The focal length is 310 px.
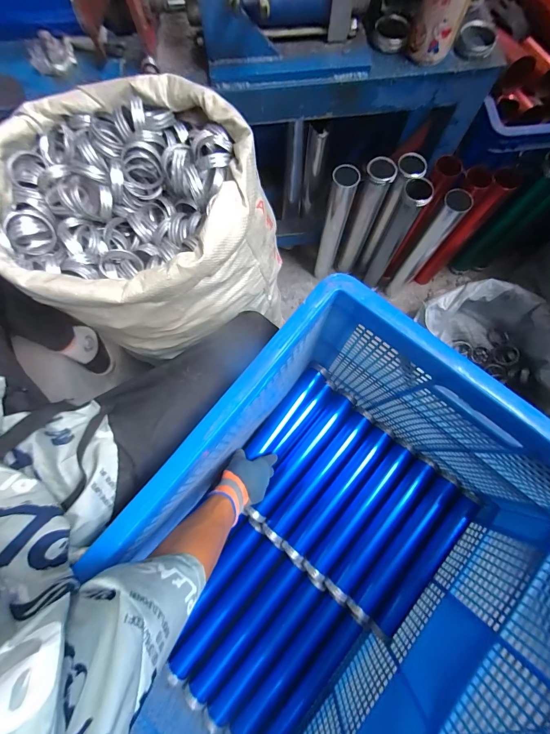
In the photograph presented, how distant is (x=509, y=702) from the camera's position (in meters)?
0.394

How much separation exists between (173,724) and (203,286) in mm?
800

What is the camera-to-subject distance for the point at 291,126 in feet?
2.368

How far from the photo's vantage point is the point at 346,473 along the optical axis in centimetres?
72.6

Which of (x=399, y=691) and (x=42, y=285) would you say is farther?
(x=399, y=691)

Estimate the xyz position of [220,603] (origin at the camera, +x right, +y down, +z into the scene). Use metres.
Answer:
(-0.124, 0.533, 0.706)

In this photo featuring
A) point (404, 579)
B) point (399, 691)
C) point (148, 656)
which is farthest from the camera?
point (404, 579)

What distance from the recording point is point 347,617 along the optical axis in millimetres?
673

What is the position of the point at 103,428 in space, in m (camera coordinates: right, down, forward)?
(-0.226, 0.082, 0.413)

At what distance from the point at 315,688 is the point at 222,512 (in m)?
0.507

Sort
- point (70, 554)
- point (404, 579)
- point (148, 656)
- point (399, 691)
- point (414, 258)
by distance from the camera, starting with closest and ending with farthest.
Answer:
1. point (148, 656)
2. point (70, 554)
3. point (399, 691)
4. point (404, 579)
5. point (414, 258)

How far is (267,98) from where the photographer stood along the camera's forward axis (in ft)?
1.581

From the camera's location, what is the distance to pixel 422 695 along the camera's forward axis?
0.502 m

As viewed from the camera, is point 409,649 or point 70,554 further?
point 409,649

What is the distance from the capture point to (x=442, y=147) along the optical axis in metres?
0.580

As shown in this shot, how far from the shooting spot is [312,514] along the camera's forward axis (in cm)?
70.3

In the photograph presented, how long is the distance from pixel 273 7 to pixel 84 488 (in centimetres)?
66.4

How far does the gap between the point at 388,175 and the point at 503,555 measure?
2.395ft

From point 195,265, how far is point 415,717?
0.742m

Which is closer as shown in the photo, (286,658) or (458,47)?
(458,47)

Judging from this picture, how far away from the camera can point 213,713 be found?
2.083 feet

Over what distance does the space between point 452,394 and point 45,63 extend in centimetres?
77.0

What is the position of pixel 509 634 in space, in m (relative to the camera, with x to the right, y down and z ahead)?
(0.341, 0.387, 0.454)
